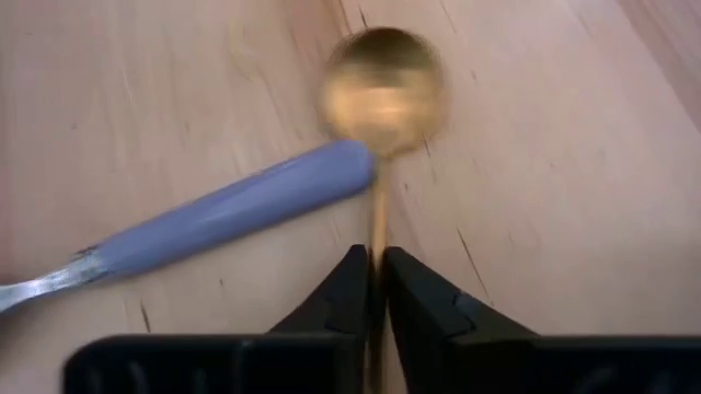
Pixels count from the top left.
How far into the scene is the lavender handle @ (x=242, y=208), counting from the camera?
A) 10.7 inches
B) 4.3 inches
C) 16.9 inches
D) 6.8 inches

B) 4.3 inches

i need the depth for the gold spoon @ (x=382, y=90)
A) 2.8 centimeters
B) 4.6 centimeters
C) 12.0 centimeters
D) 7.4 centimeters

C) 12.0 centimeters

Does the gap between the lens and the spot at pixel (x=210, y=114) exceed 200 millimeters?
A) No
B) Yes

A) No

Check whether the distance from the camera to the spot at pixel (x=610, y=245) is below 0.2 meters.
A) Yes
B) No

A) Yes

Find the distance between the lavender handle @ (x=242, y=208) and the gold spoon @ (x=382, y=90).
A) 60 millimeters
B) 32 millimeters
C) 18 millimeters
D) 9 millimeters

A) 60 millimeters

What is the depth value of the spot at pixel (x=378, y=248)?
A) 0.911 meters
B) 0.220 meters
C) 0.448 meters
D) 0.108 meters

D) 0.108 meters

